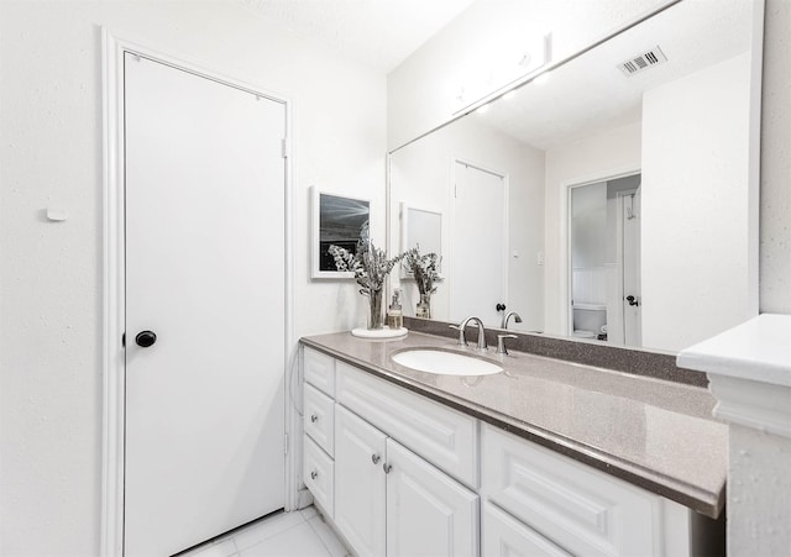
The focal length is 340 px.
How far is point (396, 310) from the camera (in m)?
1.887
